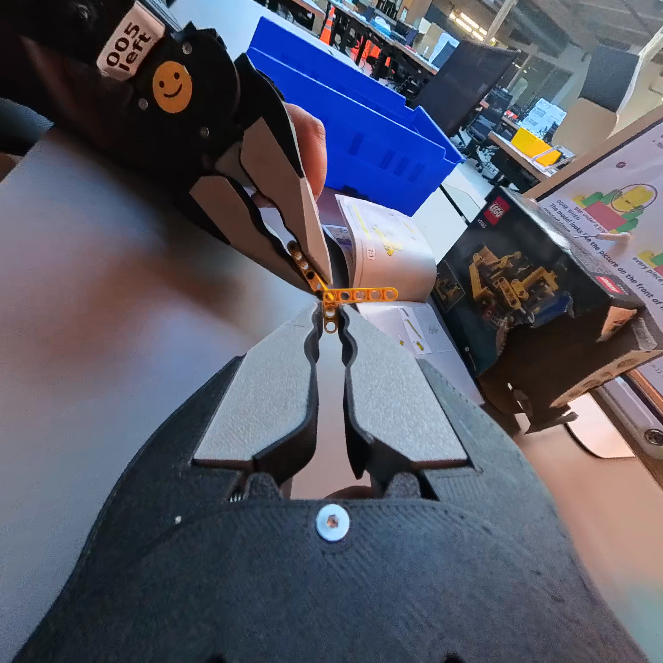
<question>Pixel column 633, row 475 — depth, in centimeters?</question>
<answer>About 28.3 centimeters</answer>
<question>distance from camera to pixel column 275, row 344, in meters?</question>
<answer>About 0.102 meters</answer>
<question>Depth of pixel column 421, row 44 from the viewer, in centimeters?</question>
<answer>About 429.2 centimeters</answer>
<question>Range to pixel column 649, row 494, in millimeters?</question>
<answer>About 275 millimeters</answer>
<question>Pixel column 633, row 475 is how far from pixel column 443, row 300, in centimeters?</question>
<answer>About 25.8 centimeters</answer>
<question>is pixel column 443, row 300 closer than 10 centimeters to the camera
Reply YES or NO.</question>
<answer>NO</answer>
